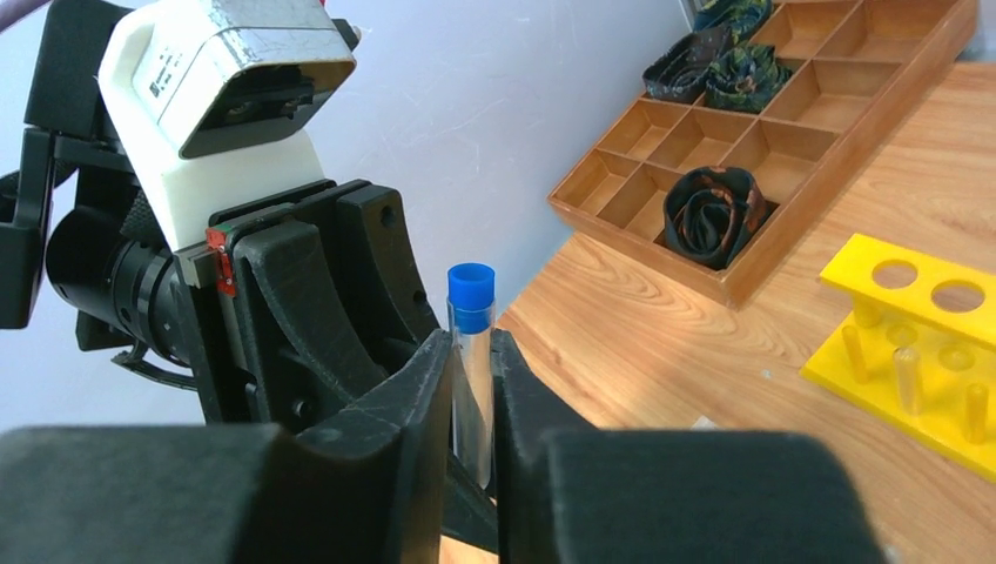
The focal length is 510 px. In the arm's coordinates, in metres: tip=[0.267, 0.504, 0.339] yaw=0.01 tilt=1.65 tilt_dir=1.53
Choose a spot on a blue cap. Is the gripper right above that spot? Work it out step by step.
Blue cap: at (471, 276)
Going straight down, the gripper lands at: (473, 345)
Gap right in the picture ~ 0.012 m
Gap up in the picture ~ 0.007 m
Picture right, in the arm's axes = (cos(yaw), sin(yaw)) = (cos(0.01), sin(0.01)) = (1.000, 0.010)
Picture up, in the arm's axes = (-sin(yaw), cos(yaw)) = (-0.010, 1.000)
Move = gap right * picture right + gap up * picture up = 0.012 * (1.000, 0.010) + 0.007 * (-0.010, 1.000) = (0.012, 0.007) m
Target = tip + move = (0.267, 0.504) + (0.012, 0.007) = (0.279, 0.511) m
Length of the move = sqrt(0.012**2 + 0.007**2) = 0.014 m
Lined up (within 0.02 m)? 0.014 < 0.02, so yes
